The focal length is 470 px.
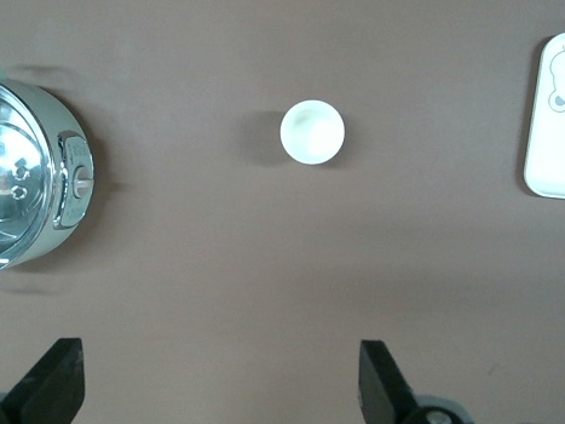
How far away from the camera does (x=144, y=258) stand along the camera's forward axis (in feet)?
2.17

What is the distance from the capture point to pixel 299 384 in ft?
2.27

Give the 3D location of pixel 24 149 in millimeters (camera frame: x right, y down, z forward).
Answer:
(-336, -81, 584)

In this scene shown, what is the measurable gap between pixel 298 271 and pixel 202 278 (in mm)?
136

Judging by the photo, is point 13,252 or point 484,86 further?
point 484,86

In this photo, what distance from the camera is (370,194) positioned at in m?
0.66

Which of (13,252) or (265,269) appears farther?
(265,269)

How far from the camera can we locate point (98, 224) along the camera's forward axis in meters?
0.65

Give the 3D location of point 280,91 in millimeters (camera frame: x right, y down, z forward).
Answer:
(-4, -166, 641)

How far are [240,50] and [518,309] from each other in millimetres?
533

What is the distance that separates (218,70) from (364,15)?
0.700 ft

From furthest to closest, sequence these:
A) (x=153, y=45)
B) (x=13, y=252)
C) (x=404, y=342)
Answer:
(x=404, y=342)
(x=153, y=45)
(x=13, y=252)

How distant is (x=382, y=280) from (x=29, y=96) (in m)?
0.52

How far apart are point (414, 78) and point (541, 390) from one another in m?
0.48

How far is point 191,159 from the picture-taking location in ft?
2.12

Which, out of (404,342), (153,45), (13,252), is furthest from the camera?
(404,342)

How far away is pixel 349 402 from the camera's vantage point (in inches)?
27.44

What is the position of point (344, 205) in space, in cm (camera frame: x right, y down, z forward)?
(8.5, -1.0, 66.3)

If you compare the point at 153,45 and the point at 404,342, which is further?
the point at 404,342

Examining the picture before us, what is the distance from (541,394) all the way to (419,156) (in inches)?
15.11

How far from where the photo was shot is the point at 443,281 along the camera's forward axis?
0.68 meters

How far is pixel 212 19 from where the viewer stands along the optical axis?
62.6cm

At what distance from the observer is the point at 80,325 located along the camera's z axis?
67.0 centimetres
